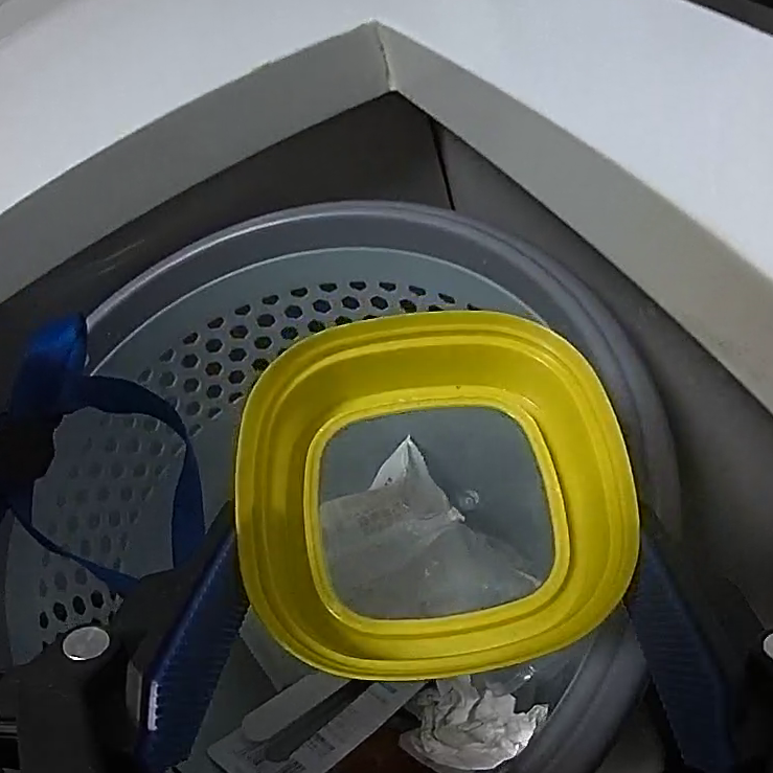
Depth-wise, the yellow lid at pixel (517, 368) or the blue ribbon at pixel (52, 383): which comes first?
the yellow lid
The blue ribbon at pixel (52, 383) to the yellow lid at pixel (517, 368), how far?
14.1 centimetres
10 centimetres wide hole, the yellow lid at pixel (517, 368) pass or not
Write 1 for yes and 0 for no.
1
